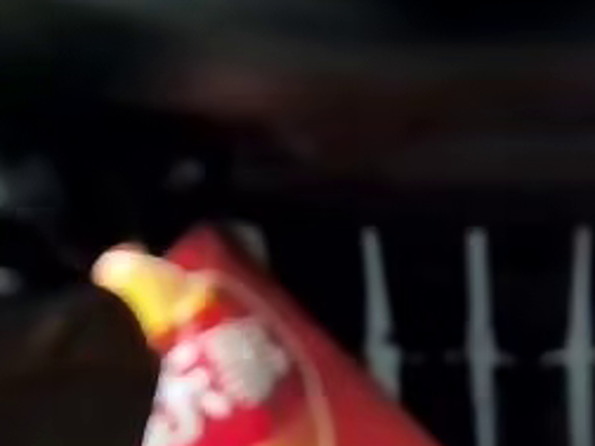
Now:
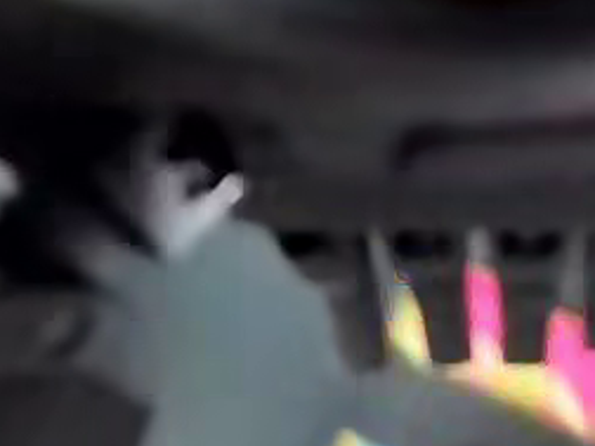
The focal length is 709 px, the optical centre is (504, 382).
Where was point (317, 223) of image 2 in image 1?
on the gripper
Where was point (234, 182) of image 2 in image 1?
on the gripper
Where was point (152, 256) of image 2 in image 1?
on the gripper
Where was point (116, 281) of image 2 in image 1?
on the gripper
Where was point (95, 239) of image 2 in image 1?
on the gripper
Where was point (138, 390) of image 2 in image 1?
on the gripper
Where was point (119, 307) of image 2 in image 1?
on the gripper
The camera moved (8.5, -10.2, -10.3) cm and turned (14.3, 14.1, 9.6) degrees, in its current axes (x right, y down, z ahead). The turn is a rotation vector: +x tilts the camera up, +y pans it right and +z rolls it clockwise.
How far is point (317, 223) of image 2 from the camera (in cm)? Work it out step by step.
Match in image 1: it moves with the camera, so can't triangulate
Estimated depth ≈ 7.0 cm
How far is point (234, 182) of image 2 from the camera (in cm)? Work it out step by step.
Match in image 1: it moves with the camera, so can't triangulate
Estimated depth ≈ 6.5 cm
